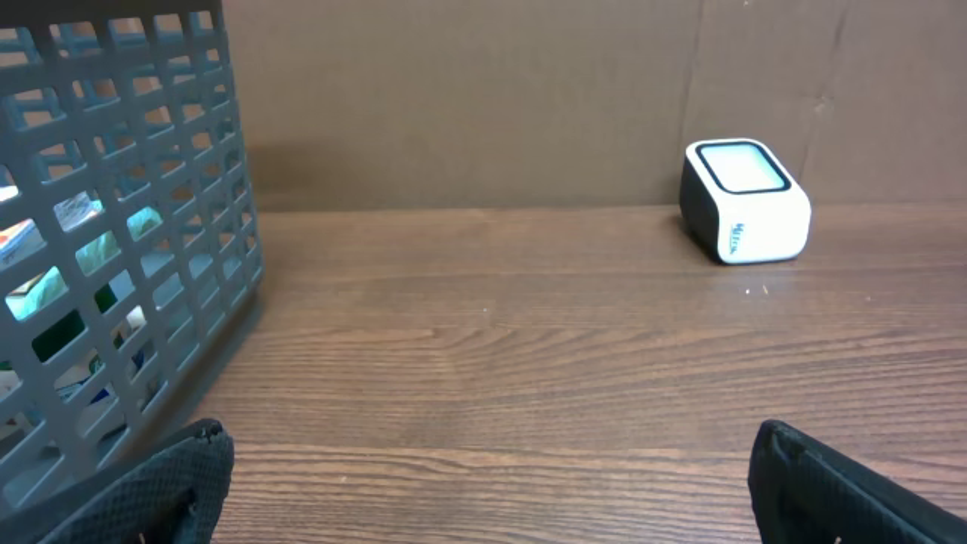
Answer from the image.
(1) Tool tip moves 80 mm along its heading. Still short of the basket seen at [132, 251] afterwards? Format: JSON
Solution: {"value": true}
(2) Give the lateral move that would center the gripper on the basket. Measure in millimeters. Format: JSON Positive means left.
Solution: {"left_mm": 189}
